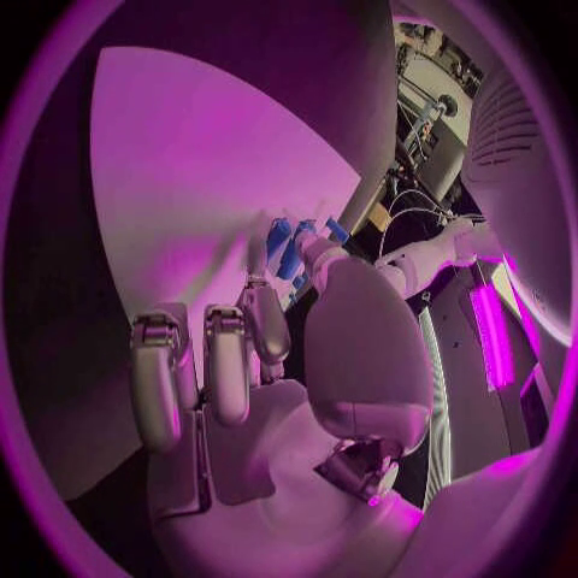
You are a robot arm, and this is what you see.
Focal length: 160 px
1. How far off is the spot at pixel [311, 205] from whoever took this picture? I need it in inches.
7.5 in.
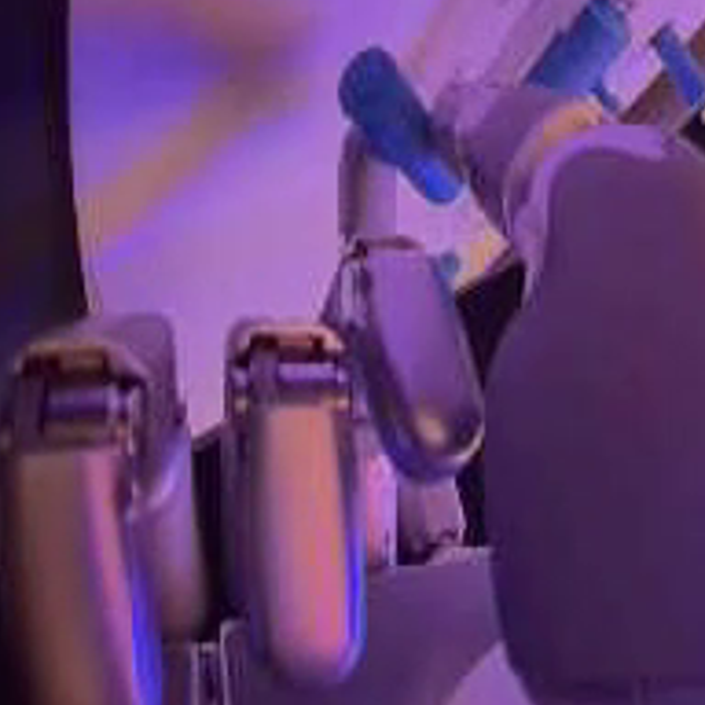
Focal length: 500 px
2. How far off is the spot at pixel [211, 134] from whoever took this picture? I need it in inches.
5.0 in.
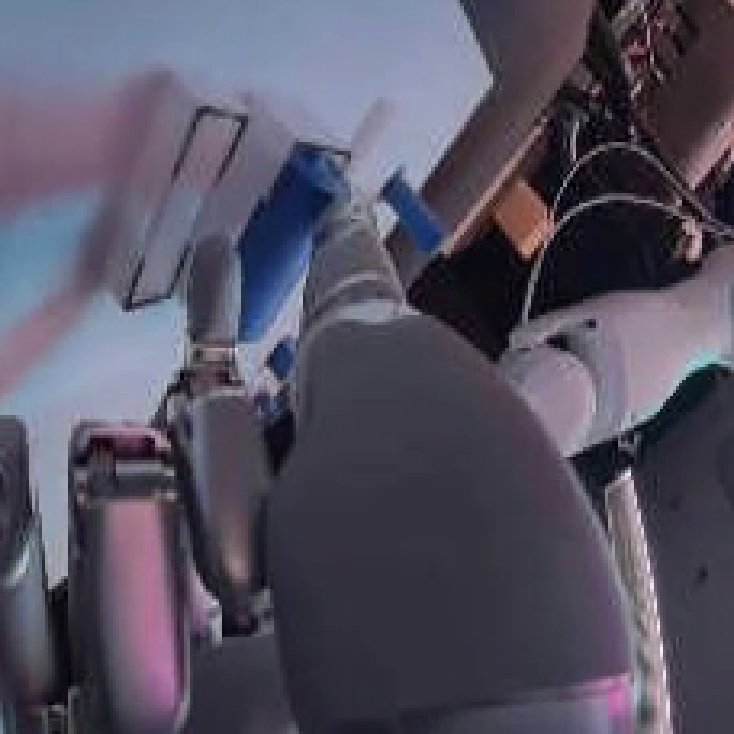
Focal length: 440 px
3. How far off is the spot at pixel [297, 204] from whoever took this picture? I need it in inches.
4.9 in.
